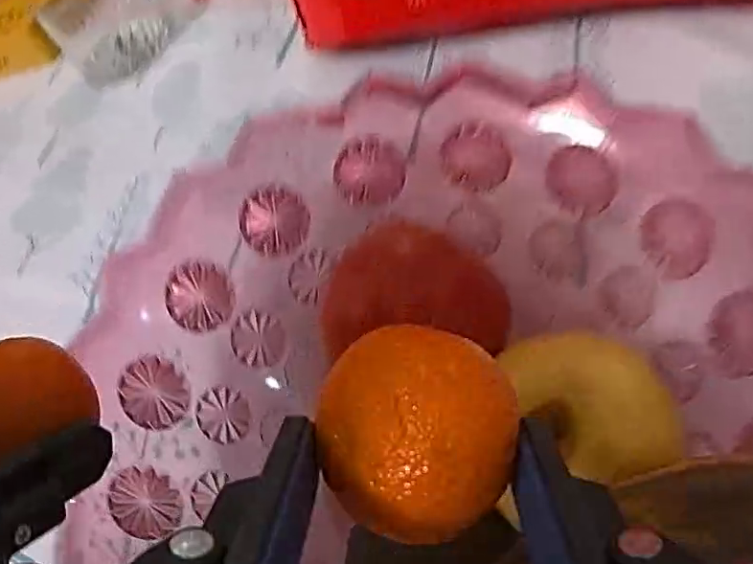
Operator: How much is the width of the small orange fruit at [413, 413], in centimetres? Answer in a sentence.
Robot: The small orange fruit at [413, 413] has a width of 3.9 cm.
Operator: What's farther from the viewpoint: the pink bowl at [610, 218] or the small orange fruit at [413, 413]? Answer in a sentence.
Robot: From the camera's viewpoint, the farther of the pink bowl at [610, 218] and the small orange fruit at [413, 413] is the pink bowl.
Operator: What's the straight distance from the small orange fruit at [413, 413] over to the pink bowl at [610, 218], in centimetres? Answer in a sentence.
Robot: The distance of the small orange fruit at [413, 413] from the pink bowl at [610, 218] is about 14.4 cm.
